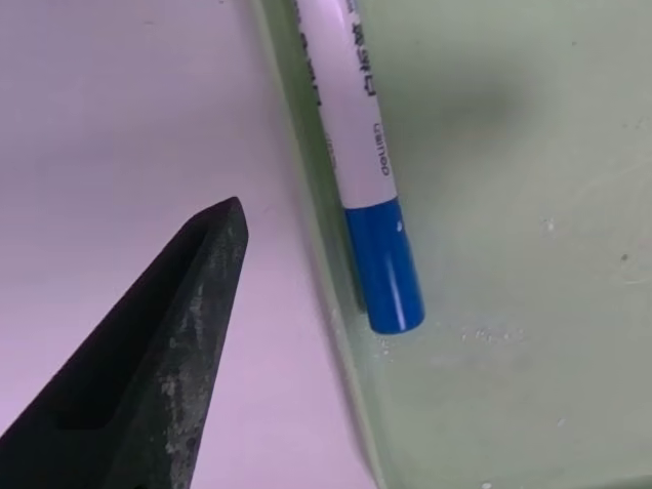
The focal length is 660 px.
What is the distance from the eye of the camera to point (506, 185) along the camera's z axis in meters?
0.187

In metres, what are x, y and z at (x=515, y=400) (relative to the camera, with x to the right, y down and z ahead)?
(0.061, 0.050, 0.205)

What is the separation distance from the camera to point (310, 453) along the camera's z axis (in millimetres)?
221

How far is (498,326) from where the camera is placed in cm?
19.9

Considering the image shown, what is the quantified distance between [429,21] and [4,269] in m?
0.146

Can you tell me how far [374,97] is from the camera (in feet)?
0.579

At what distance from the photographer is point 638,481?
20.6 centimetres

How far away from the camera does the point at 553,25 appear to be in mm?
174

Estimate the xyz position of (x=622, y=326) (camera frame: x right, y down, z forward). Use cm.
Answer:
(9.2, 2.6, 19.3)

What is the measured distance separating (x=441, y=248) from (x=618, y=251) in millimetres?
54

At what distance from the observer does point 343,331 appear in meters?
0.207

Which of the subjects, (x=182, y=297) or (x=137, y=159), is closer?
(x=182, y=297)

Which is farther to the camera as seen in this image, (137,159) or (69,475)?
(137,159)

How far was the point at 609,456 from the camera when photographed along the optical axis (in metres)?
0.205

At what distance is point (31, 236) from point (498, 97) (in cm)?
14.4

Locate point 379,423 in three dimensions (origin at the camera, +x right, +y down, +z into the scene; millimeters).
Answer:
(18, 58, 213)

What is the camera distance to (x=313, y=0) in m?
0.168

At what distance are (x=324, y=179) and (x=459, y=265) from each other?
47 millimetres

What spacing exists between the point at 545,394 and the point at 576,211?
0.197ft

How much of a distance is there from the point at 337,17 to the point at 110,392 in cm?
11.5

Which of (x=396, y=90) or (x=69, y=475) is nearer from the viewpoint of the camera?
(x=69, y=475)

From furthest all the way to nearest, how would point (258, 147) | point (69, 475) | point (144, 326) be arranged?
point (258, 147)
point (144, 326)
point (69, 475)

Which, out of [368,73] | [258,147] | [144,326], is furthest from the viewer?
[258,147]
